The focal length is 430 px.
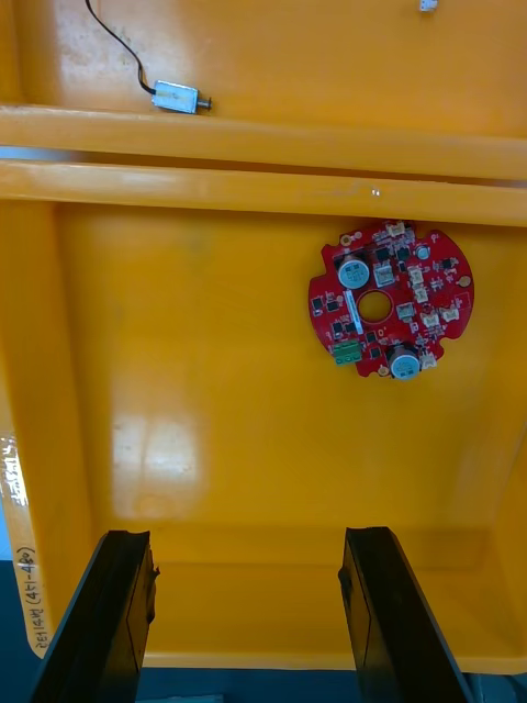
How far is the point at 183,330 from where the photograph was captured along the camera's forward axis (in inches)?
10.25

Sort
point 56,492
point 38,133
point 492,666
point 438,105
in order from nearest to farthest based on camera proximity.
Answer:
point 38,133 < point 438,105 < point 56,492 < point 492,666

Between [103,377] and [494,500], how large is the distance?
29.0 centimetres

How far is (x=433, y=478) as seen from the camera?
1.000 feet

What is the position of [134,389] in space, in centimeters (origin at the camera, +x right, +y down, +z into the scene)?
(-7.6, 3.1, 27.6)

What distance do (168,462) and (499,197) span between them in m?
0.246

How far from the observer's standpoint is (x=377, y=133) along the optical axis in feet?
0.541

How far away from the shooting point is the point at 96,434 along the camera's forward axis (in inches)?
11.33

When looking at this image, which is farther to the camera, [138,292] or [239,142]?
[138,292]

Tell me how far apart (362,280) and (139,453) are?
18.5 cm

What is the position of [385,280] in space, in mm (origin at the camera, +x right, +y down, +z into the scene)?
(74, -34, 241)

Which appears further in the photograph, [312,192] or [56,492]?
[56,492]

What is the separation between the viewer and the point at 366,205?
6.85 inches

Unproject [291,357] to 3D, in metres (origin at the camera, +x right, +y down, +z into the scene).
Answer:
(0.024, 0.010, 0.268)

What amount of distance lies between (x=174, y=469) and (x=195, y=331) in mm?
105

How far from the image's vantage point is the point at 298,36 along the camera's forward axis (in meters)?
0.205

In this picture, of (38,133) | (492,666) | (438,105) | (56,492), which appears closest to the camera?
(38,133)

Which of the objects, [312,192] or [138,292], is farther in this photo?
[138,292]

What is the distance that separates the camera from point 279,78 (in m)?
0.211

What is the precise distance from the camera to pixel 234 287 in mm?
251

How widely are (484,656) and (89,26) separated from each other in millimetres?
434

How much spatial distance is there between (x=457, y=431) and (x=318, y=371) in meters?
0.107

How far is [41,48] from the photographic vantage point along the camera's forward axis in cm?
20.5
